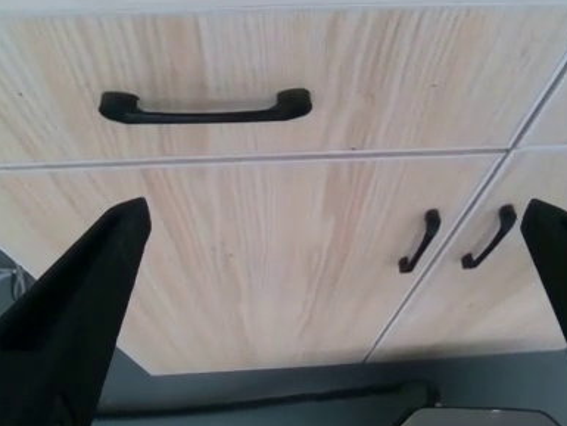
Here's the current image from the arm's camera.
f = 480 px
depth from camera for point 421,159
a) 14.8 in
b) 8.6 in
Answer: a
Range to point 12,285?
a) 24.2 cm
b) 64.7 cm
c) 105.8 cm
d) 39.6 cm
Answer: c
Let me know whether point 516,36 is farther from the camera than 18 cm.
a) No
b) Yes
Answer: b
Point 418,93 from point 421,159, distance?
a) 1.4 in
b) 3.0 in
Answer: b
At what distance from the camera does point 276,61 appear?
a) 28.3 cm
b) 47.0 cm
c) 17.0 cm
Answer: a
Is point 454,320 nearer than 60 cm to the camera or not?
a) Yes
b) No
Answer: b
